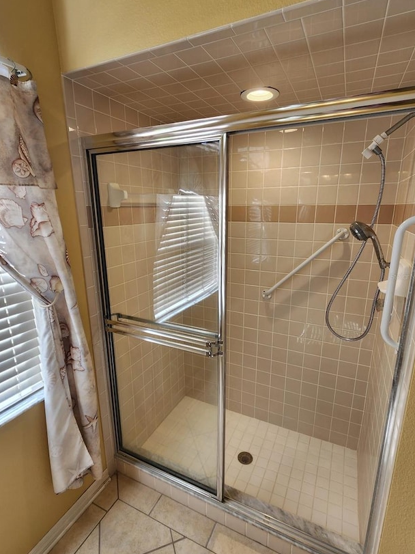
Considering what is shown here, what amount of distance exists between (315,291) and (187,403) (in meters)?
1.11

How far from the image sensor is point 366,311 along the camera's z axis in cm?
171

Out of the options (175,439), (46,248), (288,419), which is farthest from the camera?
(288,419)

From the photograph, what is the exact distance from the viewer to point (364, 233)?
1479 millimetres

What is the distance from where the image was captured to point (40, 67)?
1.12 m

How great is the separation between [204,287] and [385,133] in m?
1.06

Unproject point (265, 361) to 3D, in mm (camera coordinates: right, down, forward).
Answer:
(431, 627, 2076)

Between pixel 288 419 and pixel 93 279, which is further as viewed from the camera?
pixel 288 419

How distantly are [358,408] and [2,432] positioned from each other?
6.47 feet

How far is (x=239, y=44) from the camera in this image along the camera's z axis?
989mm

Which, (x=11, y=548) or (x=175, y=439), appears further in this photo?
(x=175, y=439)

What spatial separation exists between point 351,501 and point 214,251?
160 centimetres

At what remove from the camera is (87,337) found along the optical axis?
1497 millimetres

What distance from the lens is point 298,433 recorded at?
207 cm

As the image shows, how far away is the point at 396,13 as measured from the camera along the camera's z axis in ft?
2.73

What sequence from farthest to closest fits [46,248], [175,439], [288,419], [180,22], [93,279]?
[288,419], [175,439], [93,279], [46,248], [180,22]

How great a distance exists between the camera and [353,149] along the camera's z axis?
1587 millimetres

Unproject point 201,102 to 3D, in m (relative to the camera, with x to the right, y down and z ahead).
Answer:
(-0.04, -0.95, 1.53)

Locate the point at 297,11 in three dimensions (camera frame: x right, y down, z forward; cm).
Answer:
(26, -78, 83)

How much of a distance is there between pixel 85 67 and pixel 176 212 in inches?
29.2

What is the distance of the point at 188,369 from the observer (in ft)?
5.59

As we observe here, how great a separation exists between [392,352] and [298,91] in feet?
4.26

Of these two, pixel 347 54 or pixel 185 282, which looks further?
pixel 185 282
